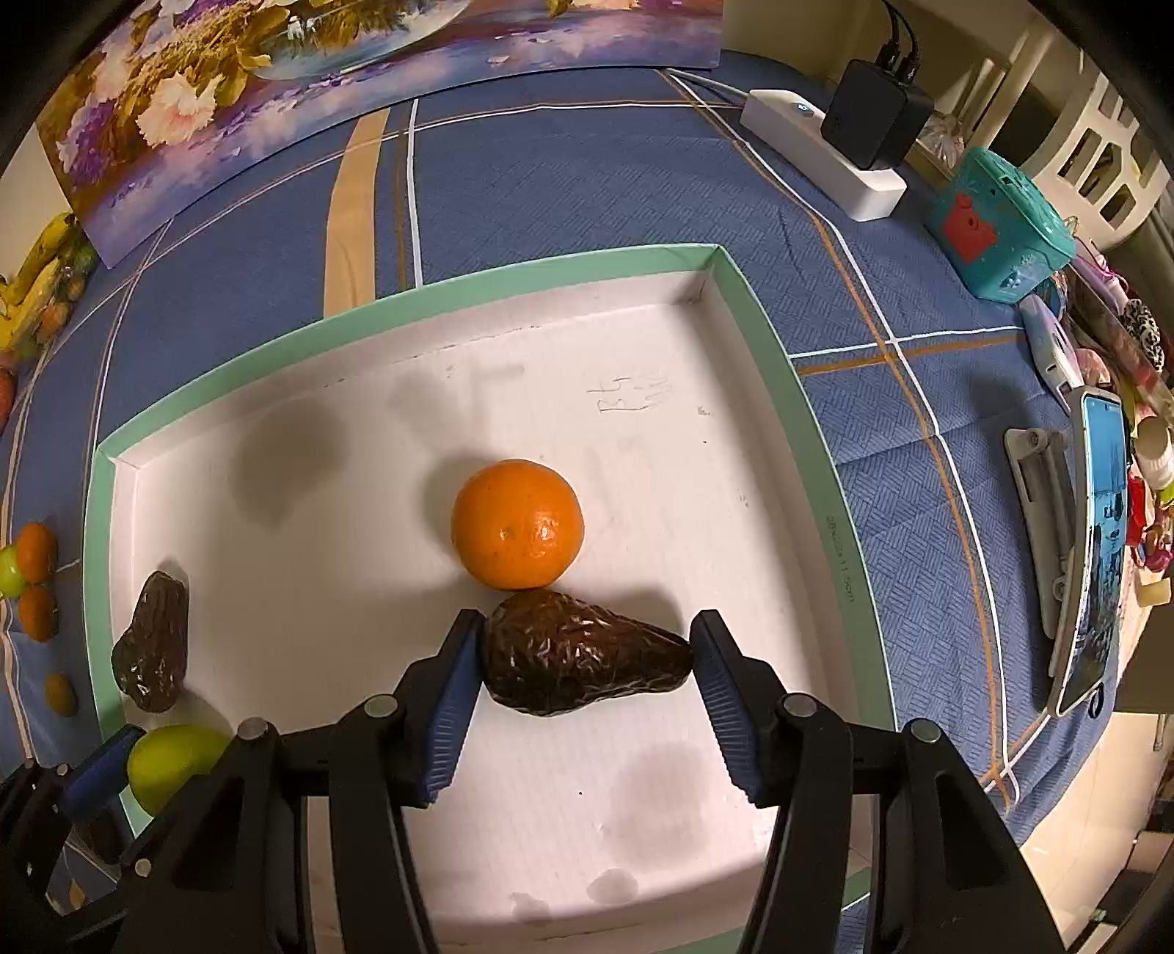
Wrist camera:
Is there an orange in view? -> Yes.
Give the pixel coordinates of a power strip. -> column 821, row 150
